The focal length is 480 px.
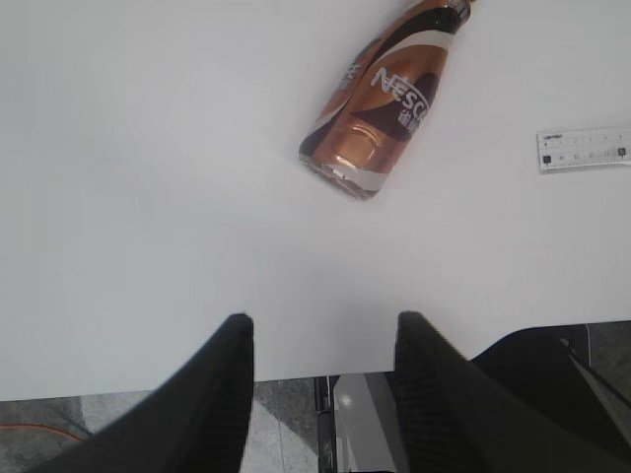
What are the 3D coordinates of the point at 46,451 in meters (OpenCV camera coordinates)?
(-0.630, 0.540, 1.140)

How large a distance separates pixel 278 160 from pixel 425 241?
0.120 metres

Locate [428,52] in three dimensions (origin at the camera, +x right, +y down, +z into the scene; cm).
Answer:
(6.6, -10.0, 29.0)

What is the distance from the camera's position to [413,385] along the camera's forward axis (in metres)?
0.101

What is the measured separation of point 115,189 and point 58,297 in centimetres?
8.7

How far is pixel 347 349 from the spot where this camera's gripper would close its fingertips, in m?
0.240

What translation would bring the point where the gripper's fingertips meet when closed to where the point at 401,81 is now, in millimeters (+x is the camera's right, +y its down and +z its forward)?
(47, -113, 163)

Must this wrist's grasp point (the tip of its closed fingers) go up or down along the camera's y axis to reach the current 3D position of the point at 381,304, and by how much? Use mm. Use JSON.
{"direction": "down", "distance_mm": 28}

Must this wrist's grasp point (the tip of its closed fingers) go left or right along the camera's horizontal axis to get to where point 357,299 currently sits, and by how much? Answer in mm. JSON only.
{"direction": "right", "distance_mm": 27}

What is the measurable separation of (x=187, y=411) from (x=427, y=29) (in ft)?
0.895

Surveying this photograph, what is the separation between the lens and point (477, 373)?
89 mm

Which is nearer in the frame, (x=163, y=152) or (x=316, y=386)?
(x=163, y=152)

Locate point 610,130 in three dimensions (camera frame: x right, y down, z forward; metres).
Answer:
(0.206, -0.063, 0.342)

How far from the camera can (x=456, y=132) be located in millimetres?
344

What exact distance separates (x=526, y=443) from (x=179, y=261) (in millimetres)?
306

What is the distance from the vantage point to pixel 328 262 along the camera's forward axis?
1.140 ft

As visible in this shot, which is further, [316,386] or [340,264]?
[316,386]

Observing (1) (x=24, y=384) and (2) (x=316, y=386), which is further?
(2) (x=316, y=386)

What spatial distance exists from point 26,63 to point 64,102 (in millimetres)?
37

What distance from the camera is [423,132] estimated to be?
34.4cm

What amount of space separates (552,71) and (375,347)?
23.1 cm

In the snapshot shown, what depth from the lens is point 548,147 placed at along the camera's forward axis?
1.129 ft

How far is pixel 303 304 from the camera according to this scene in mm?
349

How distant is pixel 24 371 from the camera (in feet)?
1.144

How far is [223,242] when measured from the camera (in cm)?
34.6
